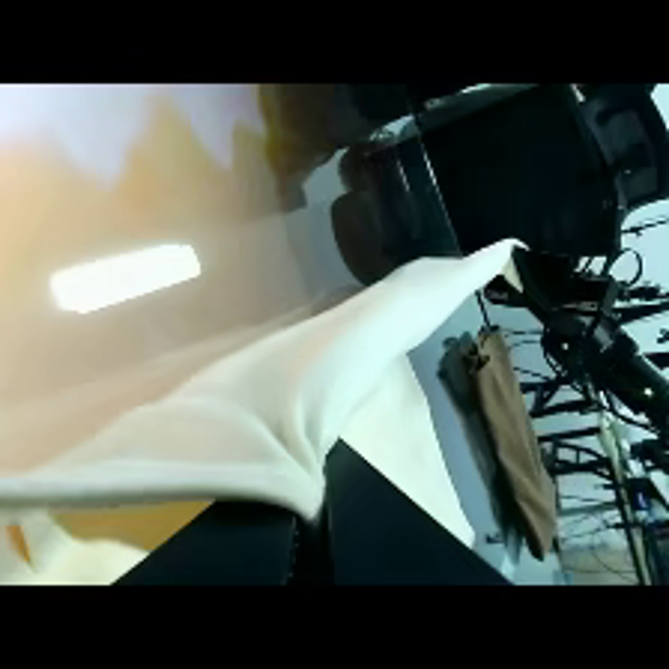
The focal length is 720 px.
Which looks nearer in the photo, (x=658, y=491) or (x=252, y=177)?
(x=252, y=177)

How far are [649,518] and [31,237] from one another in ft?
9.574

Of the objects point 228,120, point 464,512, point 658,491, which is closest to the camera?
point 228,120

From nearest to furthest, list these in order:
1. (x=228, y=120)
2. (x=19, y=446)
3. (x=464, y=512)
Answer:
(x=19, y=446) < (x=228, y=120) < (x=464, y=512)

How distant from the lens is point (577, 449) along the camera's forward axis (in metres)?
3.022

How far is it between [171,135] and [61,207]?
0.126 meters

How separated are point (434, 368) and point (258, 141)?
1.351ft

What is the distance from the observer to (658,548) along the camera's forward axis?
2908 mm

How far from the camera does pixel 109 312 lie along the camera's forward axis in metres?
0.357

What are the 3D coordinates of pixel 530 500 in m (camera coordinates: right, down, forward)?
(0.318, 0.226, 1.044)

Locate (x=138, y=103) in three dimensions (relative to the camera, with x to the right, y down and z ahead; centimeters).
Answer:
(-10.3, -14.4, 42.4)

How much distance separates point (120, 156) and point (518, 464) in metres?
0.810

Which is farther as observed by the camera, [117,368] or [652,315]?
[652,315]

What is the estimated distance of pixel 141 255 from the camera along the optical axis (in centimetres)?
39.2

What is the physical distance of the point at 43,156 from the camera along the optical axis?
0.341 meters

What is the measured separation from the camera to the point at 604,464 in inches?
107.60

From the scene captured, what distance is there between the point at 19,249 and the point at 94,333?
5.3cm

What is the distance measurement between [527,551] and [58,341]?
91.9cm

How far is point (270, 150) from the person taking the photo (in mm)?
573

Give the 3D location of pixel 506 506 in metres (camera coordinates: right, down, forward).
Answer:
(0.278, 0.231, 1.026)

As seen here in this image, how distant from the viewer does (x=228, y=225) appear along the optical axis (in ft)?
1.595

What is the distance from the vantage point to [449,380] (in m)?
0.914

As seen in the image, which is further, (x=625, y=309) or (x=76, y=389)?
(x=625, y=309)
